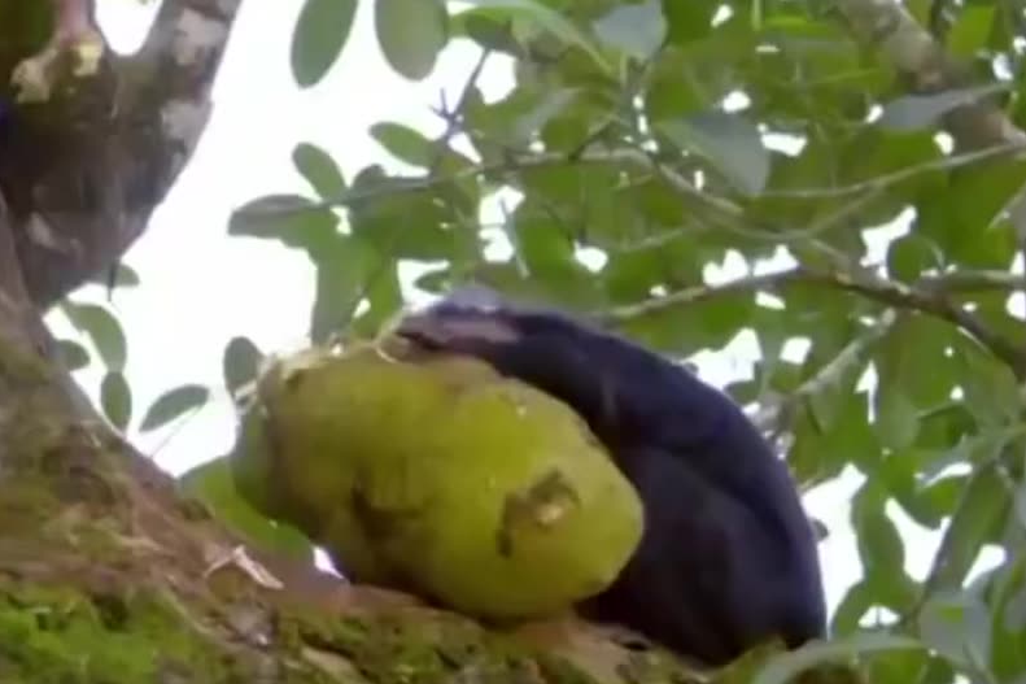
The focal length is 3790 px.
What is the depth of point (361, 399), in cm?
349.0
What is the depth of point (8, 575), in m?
3.269
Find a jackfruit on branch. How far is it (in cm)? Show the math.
Position in the image: (437, 480)
Edges: (244, 414), (633, 548)
Size in pixels = sqrt((633 - 244)^2 + (548 - 414)^2) = 411 px
Actual size ≈ 37.4 cm
Distance = focal length * actual size / size in pixels = 3790 * 37.4 / 411 = 344.9 cm
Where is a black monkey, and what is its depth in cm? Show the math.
Position in the image: (676, 469)
Edges: (484, 290), (806, 639)
Size in pixels = sqrt((806 - 484)^2 + (639 - 290)^2) = 475 px
Actual size ≈ 45.4 cm
Distance = focal length * actual size / size in pixels = 3790 * 45.4 / 475 = 362.2 cm
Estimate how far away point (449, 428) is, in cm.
344.9
